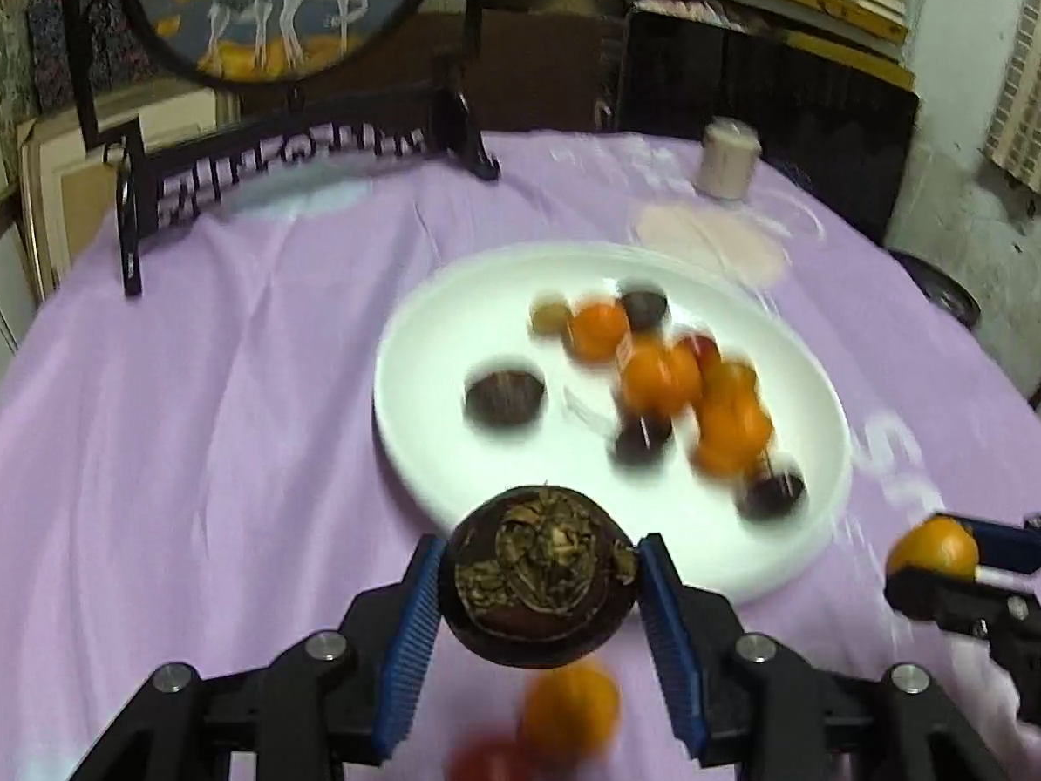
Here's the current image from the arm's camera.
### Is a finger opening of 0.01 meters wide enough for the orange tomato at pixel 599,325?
No

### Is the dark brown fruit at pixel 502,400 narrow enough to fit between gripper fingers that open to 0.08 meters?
Yes

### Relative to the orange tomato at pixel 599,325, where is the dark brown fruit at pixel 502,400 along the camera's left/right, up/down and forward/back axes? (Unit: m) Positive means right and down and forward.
[-0.051, 0.042, -0.036]

